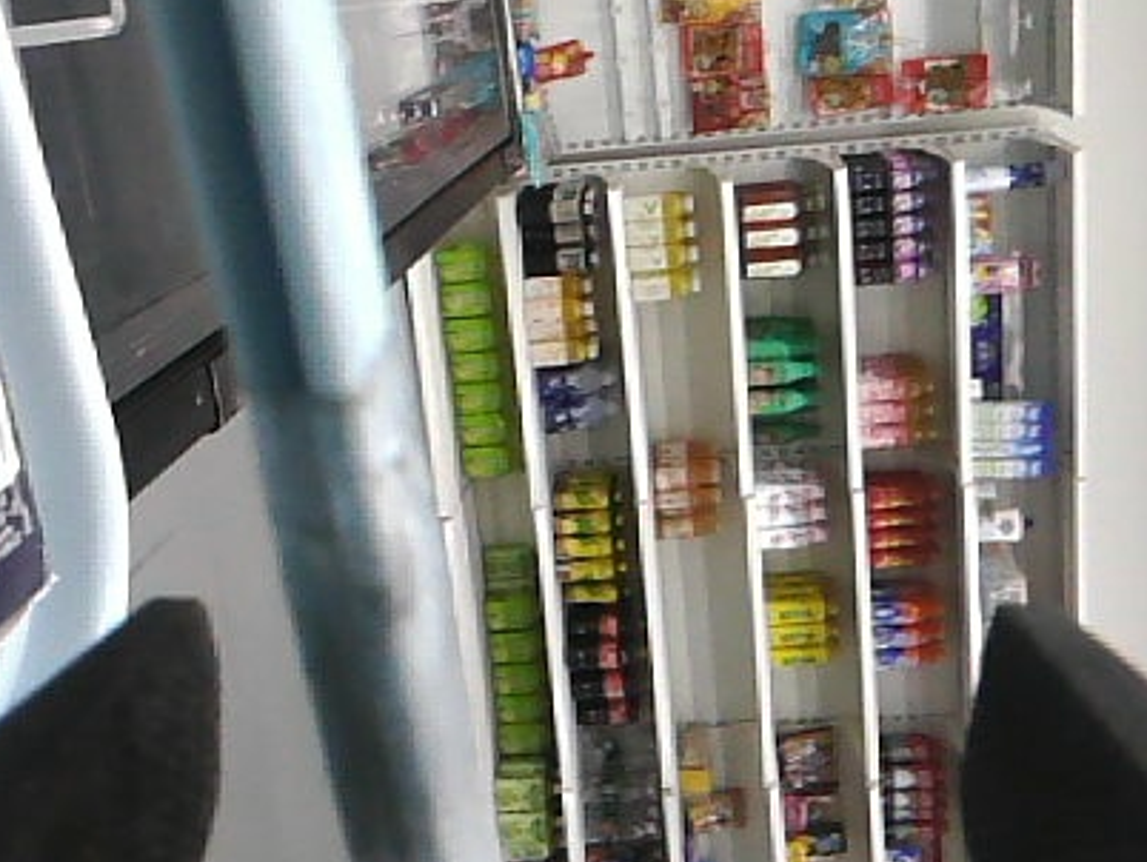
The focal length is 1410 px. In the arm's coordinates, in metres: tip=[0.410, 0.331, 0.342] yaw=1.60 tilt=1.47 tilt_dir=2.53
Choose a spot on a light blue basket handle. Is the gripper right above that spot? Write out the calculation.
Light blue basket handle: pixel (292, 292)
Where the gripper would land: left of the picture
Offset right in the picture: about -0.056 m, ignoring height (the point only appears right of the landing spot because of the viewpoint)
Offset up in the picture: about 0.006 m
Picture right, in the arm's axes = (cos(yaw), sin(yaw)) = (cos(1.60), sin(1.60)) = (-0.029, 1.000)
Picture up, in the arm's axes = (-sin(yaw), cos(yaw)) = (-1.000, -0.029)
Move = offset right * picture right + offset up * picture up = -0.056 * (-0.029, 1.000) + 0.006 * (-1.000, -0.029) = (-0.004, -0.056) m
Target = tip + move = (0.410, 0.331) + (-0.004, -0.056) = (0.406, 0.275) m
Length of the move = sqrt((-0.004)^2 + (-0.056)^2) = 0.056 m
Lined up (within 0.02 m)? 0.056 >= 0.02, so no
